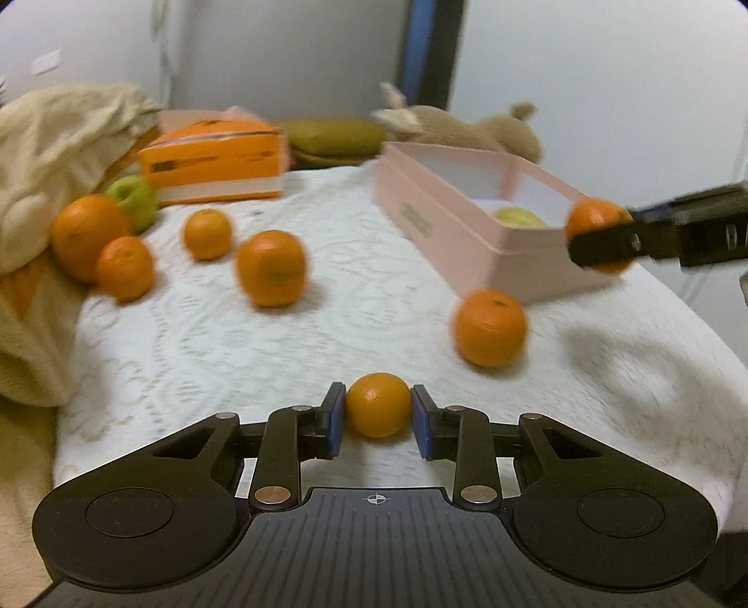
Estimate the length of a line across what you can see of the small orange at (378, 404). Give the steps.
True size ≈ 2.9 cm
Edges: (378, 372), (378, 440)
Size in the image = 440 − 372 = 68 px
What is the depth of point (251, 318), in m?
0.21
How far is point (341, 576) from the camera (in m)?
0.04
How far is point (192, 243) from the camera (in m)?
0.23
